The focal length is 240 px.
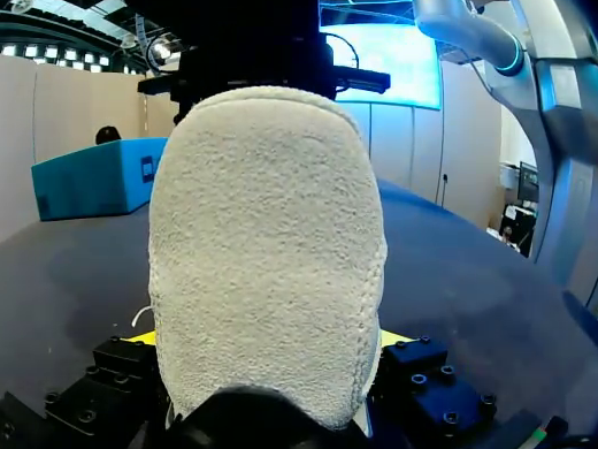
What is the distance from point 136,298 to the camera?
6.26 inches

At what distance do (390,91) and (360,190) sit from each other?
1.76 m

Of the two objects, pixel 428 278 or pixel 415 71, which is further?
pixel 415 71

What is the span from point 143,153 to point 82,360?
1.473 feet

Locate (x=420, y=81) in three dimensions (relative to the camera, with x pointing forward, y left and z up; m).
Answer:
(1.309, -0.859, 0.978)

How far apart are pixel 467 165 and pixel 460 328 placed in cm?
266.3

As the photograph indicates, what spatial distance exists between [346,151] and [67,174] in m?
0.54

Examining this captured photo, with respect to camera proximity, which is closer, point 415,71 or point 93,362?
point 93,362

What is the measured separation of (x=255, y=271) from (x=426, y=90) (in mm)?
1809

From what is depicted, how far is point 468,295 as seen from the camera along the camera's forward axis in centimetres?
17.9

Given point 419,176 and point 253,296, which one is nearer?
point 253,296

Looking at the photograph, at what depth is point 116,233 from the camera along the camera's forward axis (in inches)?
11.28

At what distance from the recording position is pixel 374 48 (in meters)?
1.34

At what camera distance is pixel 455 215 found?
41.9 cm

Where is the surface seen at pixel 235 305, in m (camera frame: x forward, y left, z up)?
(0.051, 0.014, -0.018)

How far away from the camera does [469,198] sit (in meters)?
2.18

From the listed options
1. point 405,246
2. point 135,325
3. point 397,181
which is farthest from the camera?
point 397,181

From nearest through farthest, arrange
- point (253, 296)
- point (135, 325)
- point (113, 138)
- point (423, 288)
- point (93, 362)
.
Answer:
point (253, 296) < point (93, 362) < point (135, 325) < point (423, 288) < point (113, 138)

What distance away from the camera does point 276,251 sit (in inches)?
2.10

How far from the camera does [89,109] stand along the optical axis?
1517 mm

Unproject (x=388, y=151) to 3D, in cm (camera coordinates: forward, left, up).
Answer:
(211.7, -84.9, 68.5)

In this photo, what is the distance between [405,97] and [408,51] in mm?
364

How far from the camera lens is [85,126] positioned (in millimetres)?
1528
